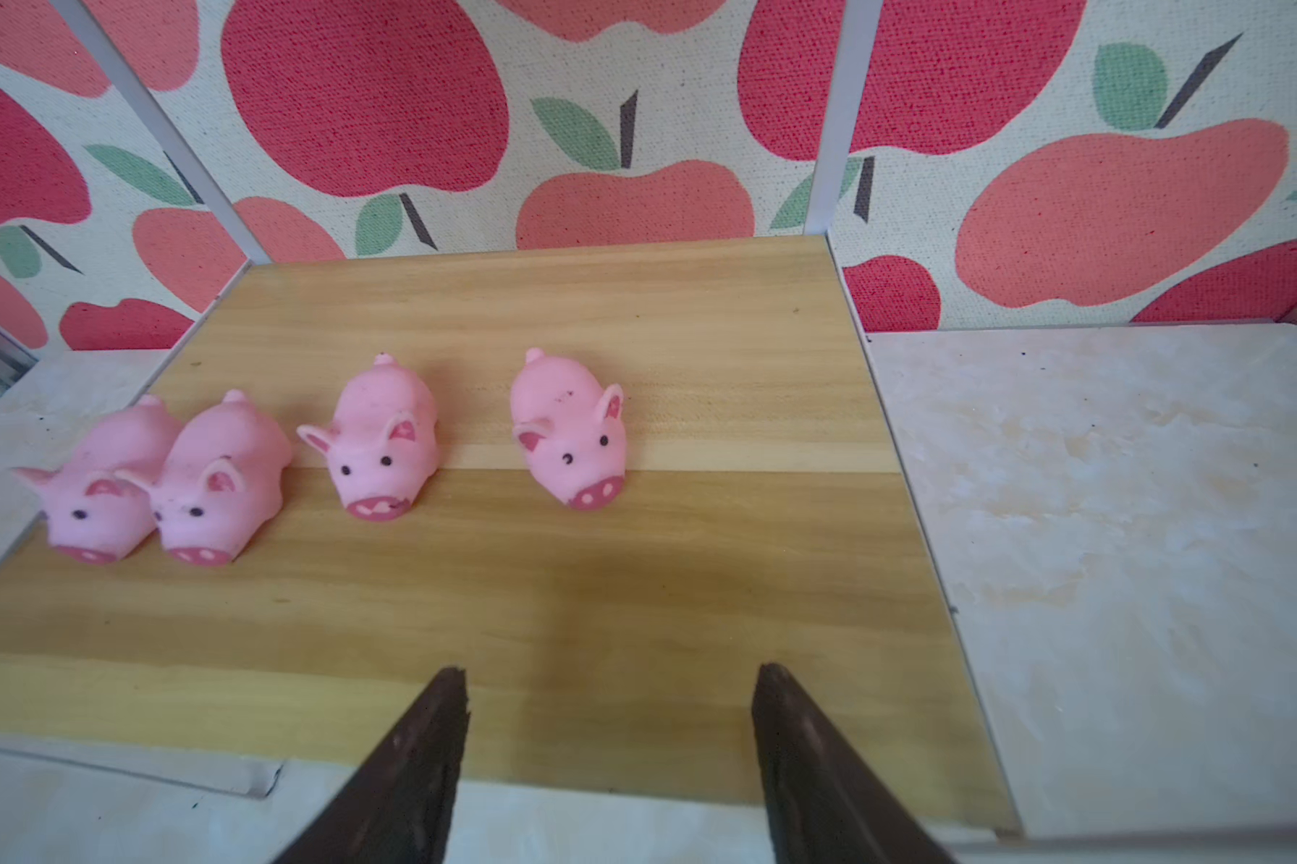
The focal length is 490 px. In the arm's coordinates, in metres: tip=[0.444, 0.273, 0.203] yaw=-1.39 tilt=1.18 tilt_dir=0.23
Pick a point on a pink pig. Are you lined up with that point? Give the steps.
Pink pig: at (566, 414)
Spot straight below the gripper: (618, 720)
Error right in the image ≈ -0.010 m
Error up in the image ≈ 0.067 m
Image right, in the arm's axes = (cos(yaw), sin(yaw)) = (cos(-1.39), sin(-1.39)) = (0.180, -0.984)
Image up, in the arm's axes = (-sin(yaw), cos(yaw)) = (0.984, 0.180)
Move = error right × image right + error up × image up = -0.010 × (0.180, -0.984) + 0.067 × (0.984, 0.180) = (0.064, 0.022) m
Target = tip + move = (0.444, 0.273) + (0.064, 0.022) = (0.508, 0.295) m
Length of the move = √(0.064² + 0.022²) = 0.068 m
Lined up (within 0.02 m)? 0.068 ≥ 0.02, so no
